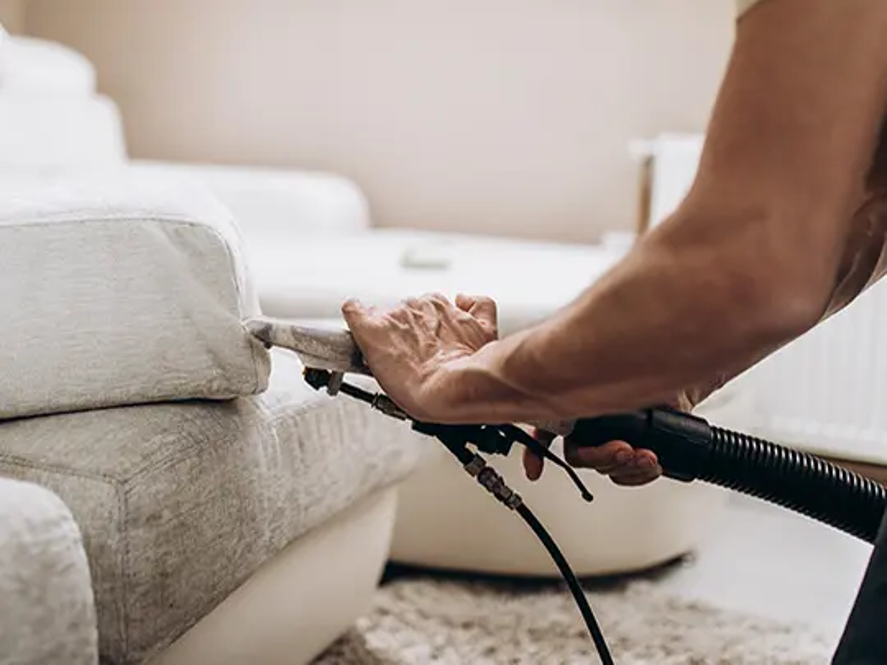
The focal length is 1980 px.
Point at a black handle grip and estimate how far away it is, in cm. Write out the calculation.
Position in the image: (656, 437)
Edge pixels: (577, 422), (710, 449)
Span in the image = sqrt((710 - 577)^2 + (449 - 422)^2) = 136 px
Real span ≈ 11.0 cm
Distance from the camera = focal length * real span / span in the image = 1980 * 11.0 / 136 = 160.1 cm
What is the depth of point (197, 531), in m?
1.55
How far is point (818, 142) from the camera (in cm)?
130.0
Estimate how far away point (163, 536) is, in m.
1.50
